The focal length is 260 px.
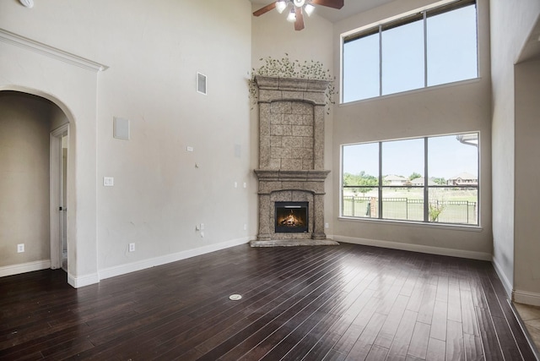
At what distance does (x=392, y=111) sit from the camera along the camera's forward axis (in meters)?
5.39

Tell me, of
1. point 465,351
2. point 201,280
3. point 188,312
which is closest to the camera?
point 465,351

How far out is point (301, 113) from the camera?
5.98 meters

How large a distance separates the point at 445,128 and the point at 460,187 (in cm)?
113

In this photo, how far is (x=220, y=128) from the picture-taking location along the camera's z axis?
5.16m

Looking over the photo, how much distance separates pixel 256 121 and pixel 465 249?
4.81 meters

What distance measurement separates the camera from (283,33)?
594cm

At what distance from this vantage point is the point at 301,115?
5984 millimetres

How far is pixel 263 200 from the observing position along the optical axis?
581cm

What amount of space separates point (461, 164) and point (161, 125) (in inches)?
213

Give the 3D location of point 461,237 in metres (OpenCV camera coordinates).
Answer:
(3.48, 1.02, 4.62)

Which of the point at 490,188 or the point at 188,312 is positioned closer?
the point at 188,312

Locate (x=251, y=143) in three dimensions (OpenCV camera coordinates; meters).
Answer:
(-0.42, -0.85, 5.86)

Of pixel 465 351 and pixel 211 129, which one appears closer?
pixel 465 351

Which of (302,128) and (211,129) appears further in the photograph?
(302,128)

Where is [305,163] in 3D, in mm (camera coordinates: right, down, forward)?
(839, -395, 5973)

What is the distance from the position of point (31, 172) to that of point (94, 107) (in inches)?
64.5

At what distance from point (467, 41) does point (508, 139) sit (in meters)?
2.78

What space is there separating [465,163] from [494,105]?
3.57ft

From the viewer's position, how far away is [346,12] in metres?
5.79

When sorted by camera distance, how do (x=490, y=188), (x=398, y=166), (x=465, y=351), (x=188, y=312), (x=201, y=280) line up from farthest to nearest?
(x=398, y=166) > (x=490, y=188) > (x=201, y=280) > (x=188, y=312) > (x=465, y=351)

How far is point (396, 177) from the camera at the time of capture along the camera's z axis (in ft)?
17.8

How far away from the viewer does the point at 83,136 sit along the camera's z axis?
3279 millimetres
